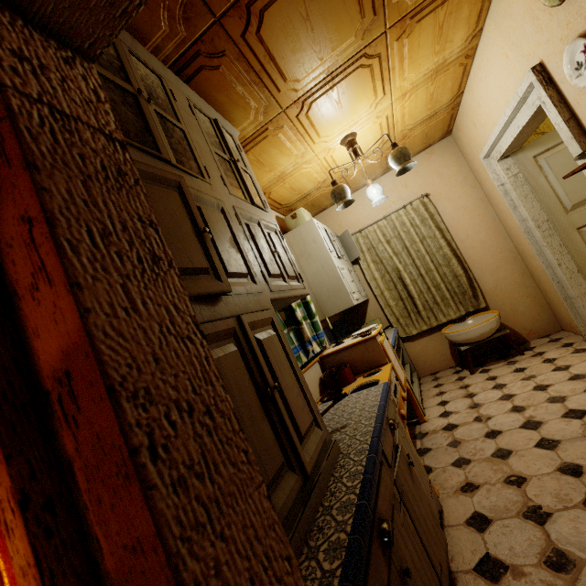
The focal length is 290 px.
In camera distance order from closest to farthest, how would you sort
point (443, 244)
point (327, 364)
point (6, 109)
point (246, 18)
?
point (6, 109) → point (246, 18) → point (327, 364) → point (443, 244)

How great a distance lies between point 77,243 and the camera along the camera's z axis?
45 centimetres

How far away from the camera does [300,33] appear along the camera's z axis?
172 centimetres

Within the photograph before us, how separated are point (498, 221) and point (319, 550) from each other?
4.38 metres

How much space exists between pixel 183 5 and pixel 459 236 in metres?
3.92

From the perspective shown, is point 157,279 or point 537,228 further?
point 537,228

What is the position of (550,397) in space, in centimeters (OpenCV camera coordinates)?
(213, 86, 242)

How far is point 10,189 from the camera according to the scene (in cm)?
45

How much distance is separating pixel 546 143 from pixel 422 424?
3.11 m

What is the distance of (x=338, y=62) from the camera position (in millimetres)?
2037

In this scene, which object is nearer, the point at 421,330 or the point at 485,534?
the point at 485,534

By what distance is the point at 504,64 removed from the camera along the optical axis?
2299mm

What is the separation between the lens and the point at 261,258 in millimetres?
1496

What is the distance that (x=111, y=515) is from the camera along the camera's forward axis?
39 centimetres

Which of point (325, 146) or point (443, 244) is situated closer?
point (325, 146)

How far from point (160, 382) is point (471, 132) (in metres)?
4.25

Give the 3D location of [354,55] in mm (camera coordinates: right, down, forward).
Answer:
(430, -1654, 2039)

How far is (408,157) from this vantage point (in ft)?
8.54

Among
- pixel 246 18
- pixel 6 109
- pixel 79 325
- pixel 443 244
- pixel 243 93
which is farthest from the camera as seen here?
pixel 443 244

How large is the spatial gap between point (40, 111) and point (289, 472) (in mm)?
1067

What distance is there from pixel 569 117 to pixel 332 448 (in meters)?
2.53

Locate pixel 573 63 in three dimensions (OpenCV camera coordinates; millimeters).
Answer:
(1638, -1339, 1710)

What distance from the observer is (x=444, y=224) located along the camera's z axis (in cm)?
410
